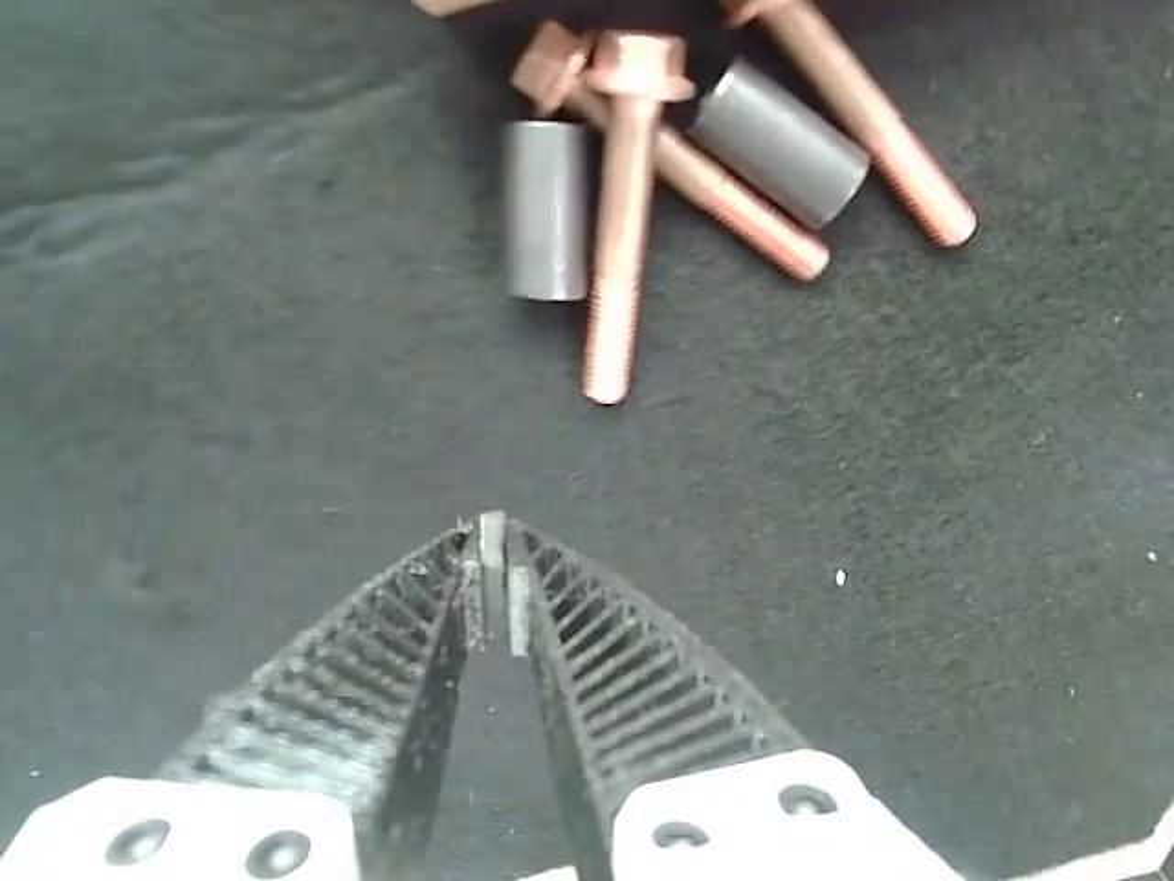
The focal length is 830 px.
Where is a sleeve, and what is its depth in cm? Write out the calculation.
Location: (547, 206)
Edges: (546, 122), (546, 300)
Span in pixels = 300 − 122 = 178 px
Real span ≈ 3.5 cm
Distance from the camera = focal length × real span ÷ span in pixels = 830 × 3.5 ÷ 178 = 16.3 cm
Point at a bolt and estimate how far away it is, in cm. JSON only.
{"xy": [622, 221], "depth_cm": 16.8}
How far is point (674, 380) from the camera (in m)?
0.188
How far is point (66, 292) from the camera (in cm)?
19.3
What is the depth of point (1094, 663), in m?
0.207
